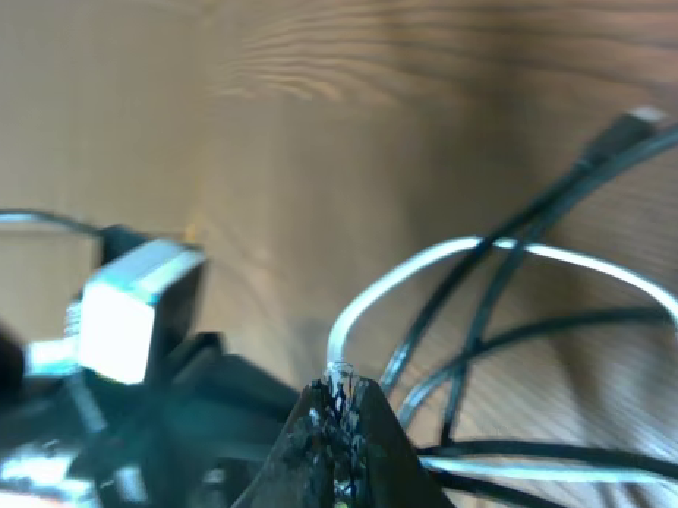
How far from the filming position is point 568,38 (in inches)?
8.43

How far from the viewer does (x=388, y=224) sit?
1.119ft

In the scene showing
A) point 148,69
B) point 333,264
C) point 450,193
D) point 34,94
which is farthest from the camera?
point 148,69

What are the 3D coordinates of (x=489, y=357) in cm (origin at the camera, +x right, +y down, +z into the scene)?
(8.2, 5.6, 25.9)

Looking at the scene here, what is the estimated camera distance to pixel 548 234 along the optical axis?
226mm

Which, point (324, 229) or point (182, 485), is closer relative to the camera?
point (182, 485)

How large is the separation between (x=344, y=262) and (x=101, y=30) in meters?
0.619

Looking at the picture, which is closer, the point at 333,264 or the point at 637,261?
the point at 637,261

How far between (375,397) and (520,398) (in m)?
0.186

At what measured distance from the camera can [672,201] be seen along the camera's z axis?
17.8 centimetres

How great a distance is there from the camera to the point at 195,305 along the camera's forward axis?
195mm

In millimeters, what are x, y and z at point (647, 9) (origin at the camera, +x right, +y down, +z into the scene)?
(121, -95, 185)

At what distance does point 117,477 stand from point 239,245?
49.4 cm

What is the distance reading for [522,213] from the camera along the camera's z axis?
0.239m

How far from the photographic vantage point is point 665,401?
18.2 cm

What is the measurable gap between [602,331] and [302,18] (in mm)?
398

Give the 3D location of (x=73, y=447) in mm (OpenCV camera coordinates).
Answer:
(-106, 77, 187)

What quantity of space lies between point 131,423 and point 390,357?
0.200 m

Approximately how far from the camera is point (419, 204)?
12.16 inches

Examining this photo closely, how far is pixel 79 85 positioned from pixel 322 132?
0.528 m

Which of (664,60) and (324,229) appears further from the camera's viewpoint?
(324,229)

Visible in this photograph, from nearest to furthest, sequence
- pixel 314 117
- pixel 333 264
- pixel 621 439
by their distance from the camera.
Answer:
pixel 621 439, pixel 333 264, pixel 314 117

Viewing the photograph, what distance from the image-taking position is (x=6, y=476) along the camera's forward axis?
20.5 centimetres
